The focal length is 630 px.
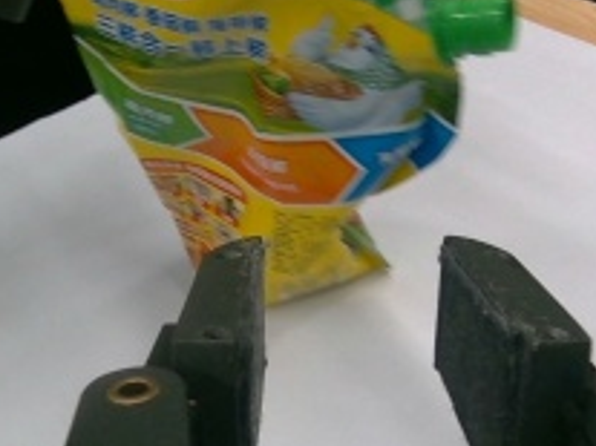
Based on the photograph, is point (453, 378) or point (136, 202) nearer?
point (453, 378)

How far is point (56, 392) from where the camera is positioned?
0.304 meters

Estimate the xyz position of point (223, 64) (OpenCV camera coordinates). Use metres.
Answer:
(-0.024, -0.051, 0.207)

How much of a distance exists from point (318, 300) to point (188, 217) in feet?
0.266

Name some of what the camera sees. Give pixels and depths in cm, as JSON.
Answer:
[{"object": "pouch", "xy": [272, 99], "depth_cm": 20.9}]

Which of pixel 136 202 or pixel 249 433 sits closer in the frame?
pixel 249 433

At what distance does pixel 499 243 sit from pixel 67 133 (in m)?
0.312

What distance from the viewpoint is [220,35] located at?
0.644ft

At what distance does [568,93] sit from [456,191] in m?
0.114

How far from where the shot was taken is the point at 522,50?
44.3 centimetres

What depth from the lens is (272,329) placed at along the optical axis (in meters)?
0.309

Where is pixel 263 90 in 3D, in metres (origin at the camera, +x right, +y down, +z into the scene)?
(-0.011, -0.043, 0.208)

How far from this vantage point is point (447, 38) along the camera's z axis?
0.172 meters

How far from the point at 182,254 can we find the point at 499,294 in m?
0.287

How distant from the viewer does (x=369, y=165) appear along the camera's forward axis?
22.3 centimetres

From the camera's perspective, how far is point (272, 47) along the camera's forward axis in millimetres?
195

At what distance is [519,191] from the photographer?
13.66 inches

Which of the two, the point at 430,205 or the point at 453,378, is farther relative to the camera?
the point at 430,205
